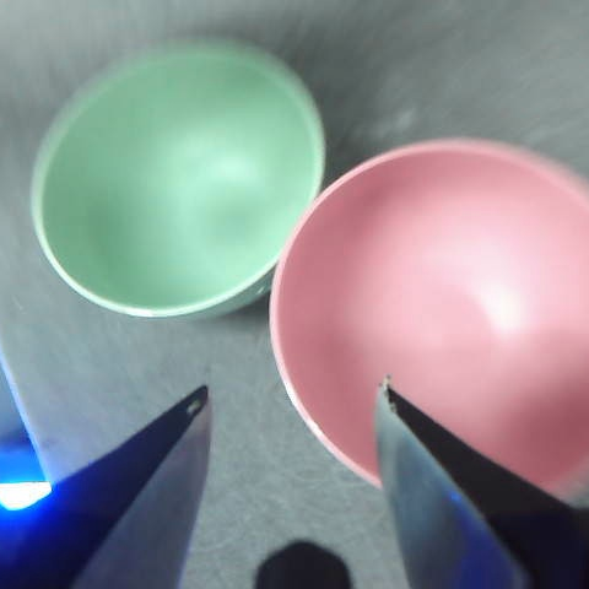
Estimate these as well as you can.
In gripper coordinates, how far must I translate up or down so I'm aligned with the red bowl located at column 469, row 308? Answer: down 4.1 centimetres
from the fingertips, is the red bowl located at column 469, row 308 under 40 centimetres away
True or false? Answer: true
